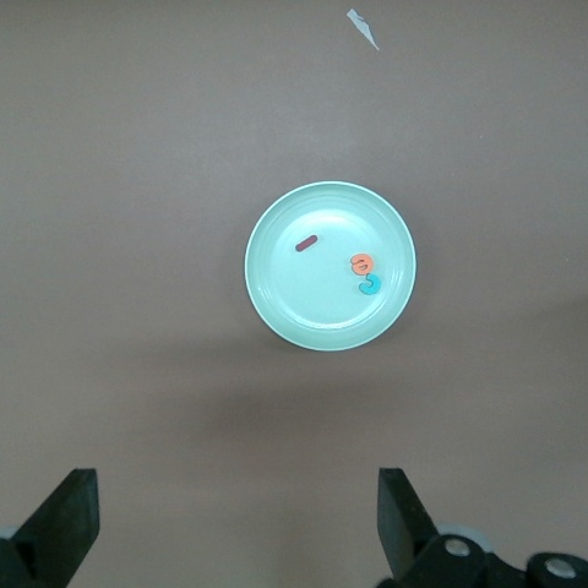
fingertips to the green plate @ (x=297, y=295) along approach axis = 41.4 cm
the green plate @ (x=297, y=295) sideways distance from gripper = Right: 4.3 cm
